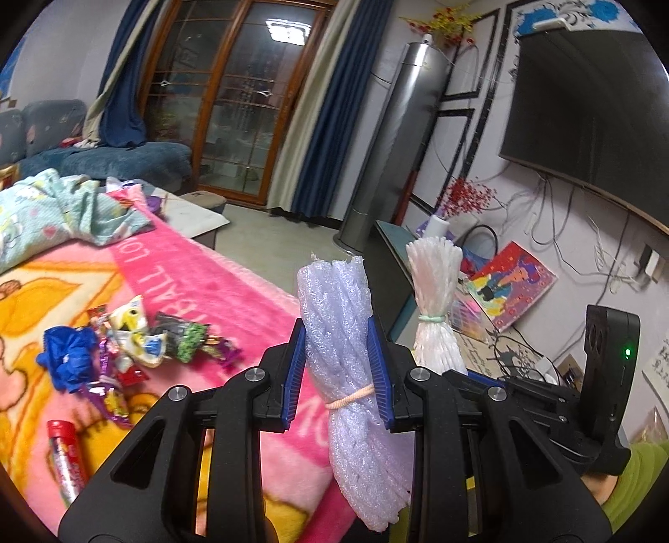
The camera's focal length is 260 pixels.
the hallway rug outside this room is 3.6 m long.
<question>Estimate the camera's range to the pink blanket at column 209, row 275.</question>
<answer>37.0 centimetres.</answer>
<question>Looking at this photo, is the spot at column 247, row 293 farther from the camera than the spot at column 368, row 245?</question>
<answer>No.</answer>
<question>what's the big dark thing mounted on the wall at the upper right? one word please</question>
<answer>tv</answer>
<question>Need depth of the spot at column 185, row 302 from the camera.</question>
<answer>30.5 centimetres.</answer>
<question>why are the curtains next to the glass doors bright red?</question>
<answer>they aren't red, the curtains are dark blue and cream.</answer>
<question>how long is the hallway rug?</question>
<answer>the hallway rug is 3.6 m long.</answer>
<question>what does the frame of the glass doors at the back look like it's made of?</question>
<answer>brown wood</answer>
